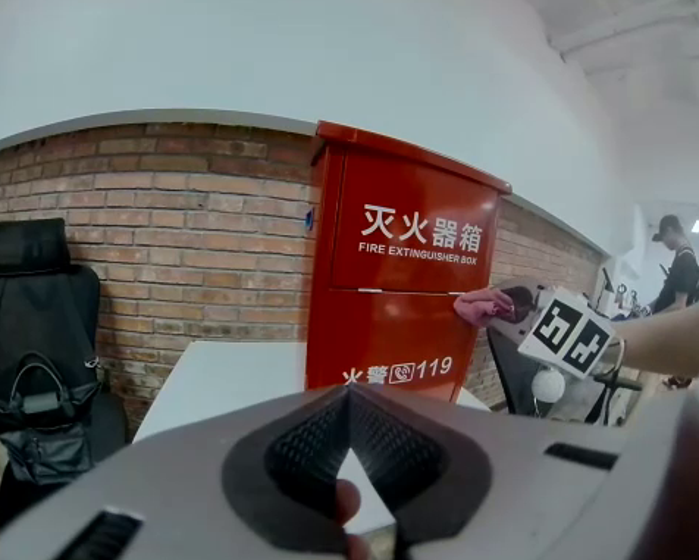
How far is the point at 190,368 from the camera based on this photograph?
0.516m

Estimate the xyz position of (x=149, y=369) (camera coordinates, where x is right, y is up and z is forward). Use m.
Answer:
(-0.734, -0.337, 0.616)

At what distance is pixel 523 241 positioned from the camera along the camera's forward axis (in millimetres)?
1095

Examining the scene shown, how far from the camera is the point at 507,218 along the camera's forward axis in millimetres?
1000

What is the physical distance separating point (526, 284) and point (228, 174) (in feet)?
2.573

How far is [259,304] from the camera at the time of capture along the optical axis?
2.325ft

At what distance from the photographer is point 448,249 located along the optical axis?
1.118 feet

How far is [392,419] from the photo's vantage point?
79mm

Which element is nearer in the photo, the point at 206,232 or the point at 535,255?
the point at 206,232

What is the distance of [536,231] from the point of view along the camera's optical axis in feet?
3.720

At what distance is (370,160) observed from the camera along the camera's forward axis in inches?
10.98

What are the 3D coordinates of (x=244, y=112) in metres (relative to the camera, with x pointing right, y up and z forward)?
(-0.270, 0.432, 0.455)

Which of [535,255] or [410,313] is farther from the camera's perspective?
[535,255]

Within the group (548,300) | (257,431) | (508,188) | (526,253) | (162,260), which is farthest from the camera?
(526,253)

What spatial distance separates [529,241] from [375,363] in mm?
1347

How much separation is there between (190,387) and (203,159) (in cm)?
65.1

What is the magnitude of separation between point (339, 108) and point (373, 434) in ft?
2.304

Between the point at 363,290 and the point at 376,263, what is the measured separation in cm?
4.2

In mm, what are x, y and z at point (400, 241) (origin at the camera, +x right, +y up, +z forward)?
(74, 55, 315)

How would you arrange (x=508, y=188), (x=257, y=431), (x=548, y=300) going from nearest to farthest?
(x=257, y=431) → (x=548, y=300) → (x=508, y=188)

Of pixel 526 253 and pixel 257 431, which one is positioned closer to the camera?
pixel 257 431

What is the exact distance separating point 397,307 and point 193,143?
752 mm

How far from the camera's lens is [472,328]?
1.301 feet
